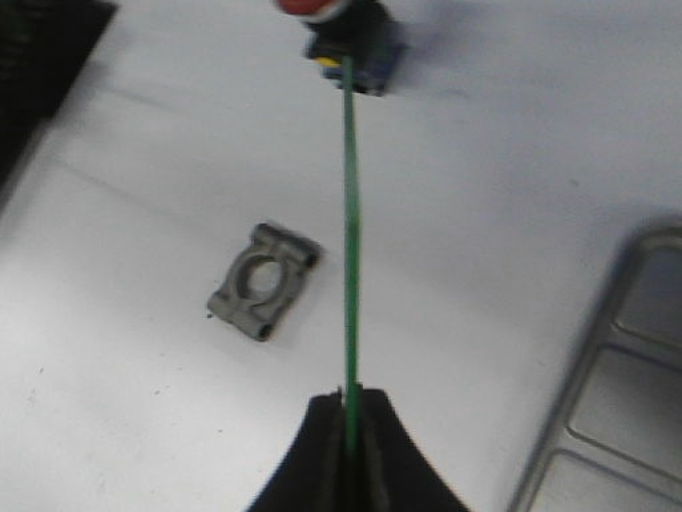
Query: What distance separates the spot at column 636, row 252 from the camera (centimetres)? Spell it out.
Result: twenty-six centimetres
Query: Going by depth from the camera, is the spot at column 628, row 4 the nearer one relative to the spot at column 614, row 337?
Result: no
Query: Please give distance of the spot at column 628, row 4 from the spot at column 85, row 258. [centimetres] Spell it out.
Result: thirty-three centimetres
Query: Give me the range from the camera to the spot at column 551, row 361. [centimetres] Spell it out.
Result: twenty-six centimetres
Query: From the camera's point of view, is the spot at column 85, row 258 or the spot at column 553, row 36 farther away?
Result: the spot at column 85, row 258
